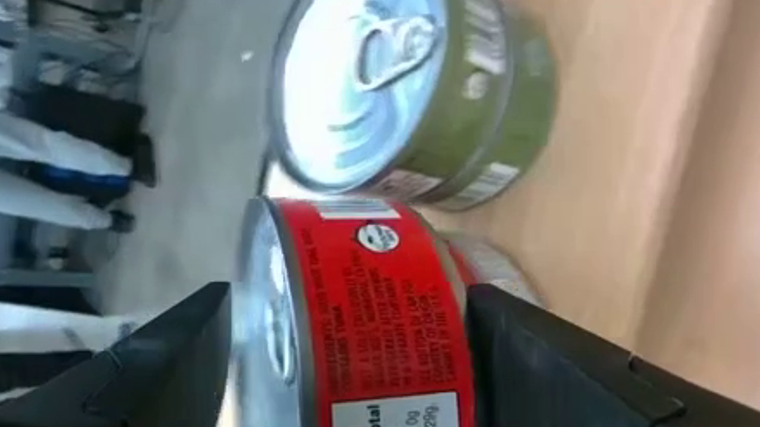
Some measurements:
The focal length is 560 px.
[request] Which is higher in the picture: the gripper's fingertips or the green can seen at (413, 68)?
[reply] the green can seen at (413, 68)
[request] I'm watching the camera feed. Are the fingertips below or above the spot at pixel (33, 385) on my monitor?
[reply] above
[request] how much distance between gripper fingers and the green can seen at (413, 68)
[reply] roughly 3.1 inches
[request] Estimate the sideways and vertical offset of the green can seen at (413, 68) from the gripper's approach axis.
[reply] right: 0.8 inches and up: 1.5 inches
